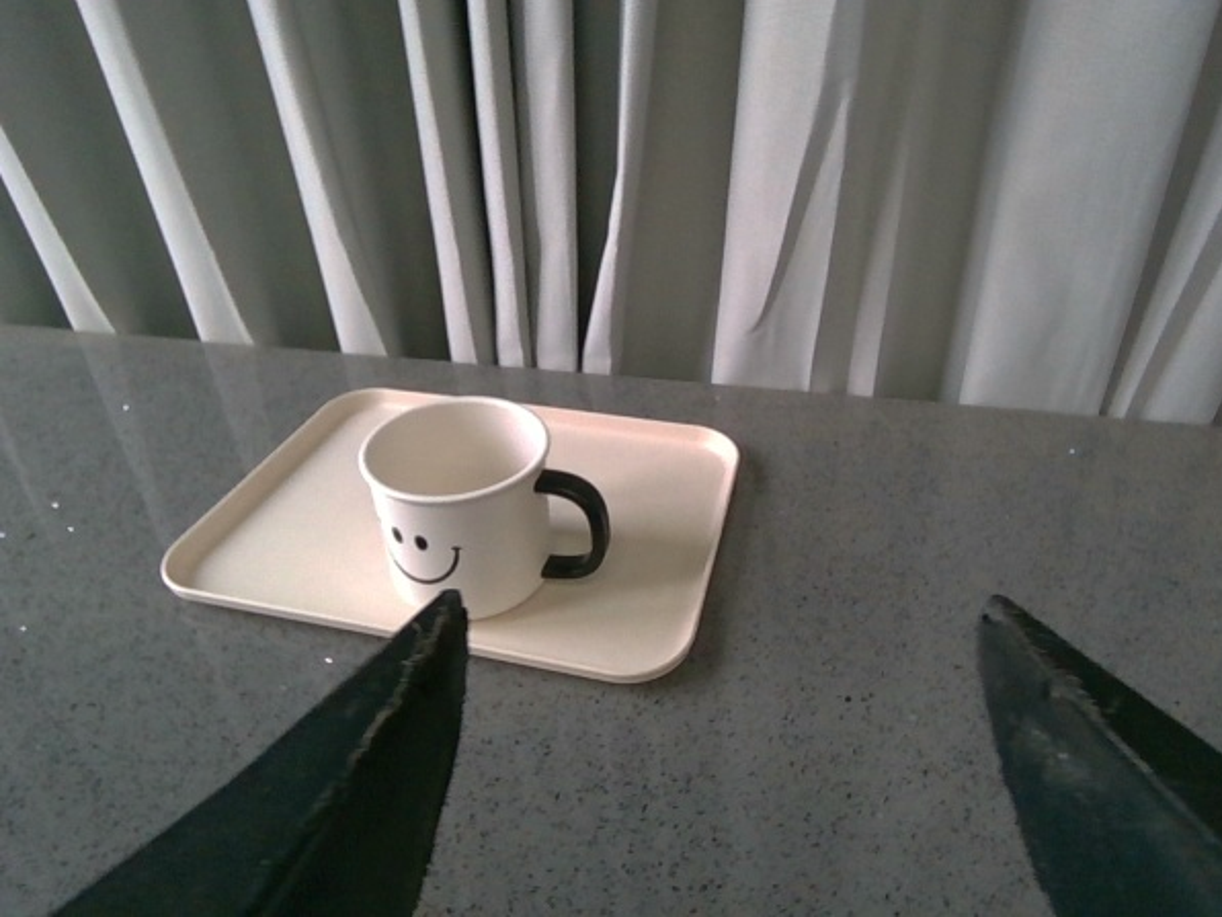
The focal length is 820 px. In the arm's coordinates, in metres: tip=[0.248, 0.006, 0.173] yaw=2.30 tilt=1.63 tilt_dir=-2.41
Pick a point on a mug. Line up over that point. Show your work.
Mug: at (458, 476)
Going straight down, the gripper lands: below the image
Offset right in the image ≈ -0.126 m
Offset up in the image ≈ 0.324 m
Image right, in the arm's axes = (cos(yaw), sin(yaw)) = (cos(2.30), sin(2.30)) = (-0.666, 0.746)
Image up, in the arm's axes = (-sin(yaw), cos(yaw)) = (-0.746, -0.666)
Move = offset right × image right + offset up × image up = -0.126 × (-0.666, 0.746) + 0.324 × (-0.746, -0.666) = (-0.158, -0.310) m
Target = tip + move = (0.248, 0.006) + (-0.158, -0.310) = (0.090, -0.304) m
Length of the move = √((-0.158)² + (-0.310)²) = 0.348 m
Lined up to begin with (within 0.02 m)? 0.348 ≥ 0.02, so no
